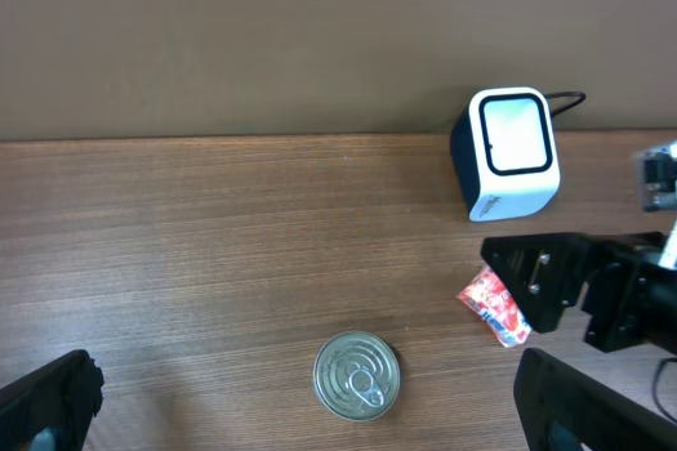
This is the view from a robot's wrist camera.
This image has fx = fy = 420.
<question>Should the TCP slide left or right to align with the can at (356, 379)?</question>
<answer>Right.</answer>
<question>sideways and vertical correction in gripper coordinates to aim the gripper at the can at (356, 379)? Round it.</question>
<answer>4 centimetres right, 21 centimetres down.</answer>
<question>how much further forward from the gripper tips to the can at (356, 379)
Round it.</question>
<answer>About 19 centimetres.</answer>
